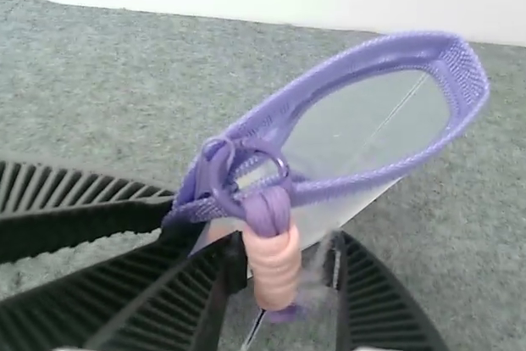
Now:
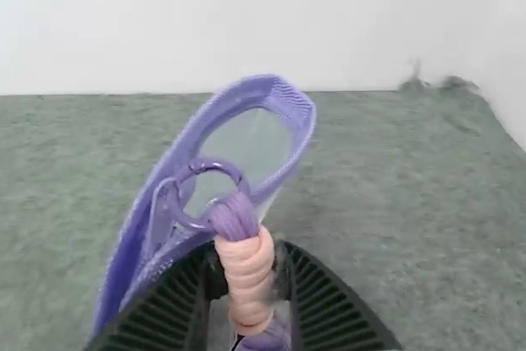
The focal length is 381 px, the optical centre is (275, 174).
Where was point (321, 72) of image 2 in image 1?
[481, 22]
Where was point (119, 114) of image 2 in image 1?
[261, 42]
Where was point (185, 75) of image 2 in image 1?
[331, 10]
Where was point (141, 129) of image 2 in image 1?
[281, 59]
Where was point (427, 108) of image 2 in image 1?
out of view
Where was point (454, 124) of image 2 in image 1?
out of view
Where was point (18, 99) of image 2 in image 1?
[176, 17]
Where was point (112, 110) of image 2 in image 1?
[256, 37]
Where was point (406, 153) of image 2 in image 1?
out of view
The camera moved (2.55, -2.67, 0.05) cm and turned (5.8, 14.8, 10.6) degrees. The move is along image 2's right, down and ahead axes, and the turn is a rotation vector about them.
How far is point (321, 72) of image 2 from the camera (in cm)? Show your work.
Match in image 1: (481, 22)
Lens distortion: small
Without the rotation = (481, 22) rotated by (-5.8, -14.8, -10.6) degrees = (339, 54)
Shift in x = 339 - 321 = 18 px
Pixels from centre = 339 - 275 = 64 px
Depth = (focal length * move right - pixels from centre * move ahead) / shift = (381 * 2.55 - 64 * 0.05) / 18 = (971.55 - 3.2) / 18 = 968.35 / 18 = 53.8 cm
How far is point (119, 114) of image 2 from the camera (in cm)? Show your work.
Match in image 1: (261, 42)
Lens distortion: small
Without the rotation = (261, 42) rotated by (-5.8, -14.8, -10.6) degrees = (140, 92)
Shift in y = 92 - 114 = -22 px
Pixels from centre = 92 - 174 = -82 px
Depth = (focal length * move down - pixels from centre * move ahead) / shift = (381 * (-2.67) - (-82) * 0.05) / (-22) = (-1017.27 - (-4.1)) / (-22) = -1013.17 / (-22) = 46.1 cm
